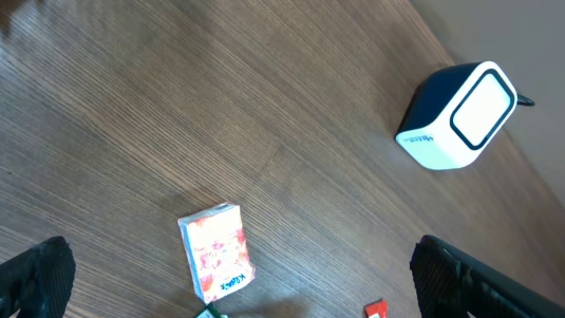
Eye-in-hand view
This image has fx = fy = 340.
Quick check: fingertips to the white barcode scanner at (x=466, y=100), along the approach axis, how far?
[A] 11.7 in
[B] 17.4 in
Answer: A
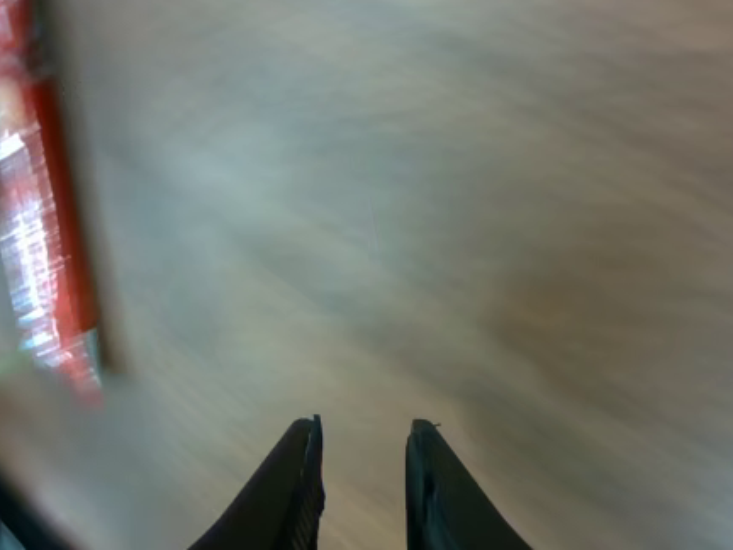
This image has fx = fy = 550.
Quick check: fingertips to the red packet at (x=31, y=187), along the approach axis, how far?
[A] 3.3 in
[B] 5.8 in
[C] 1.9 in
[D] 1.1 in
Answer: A
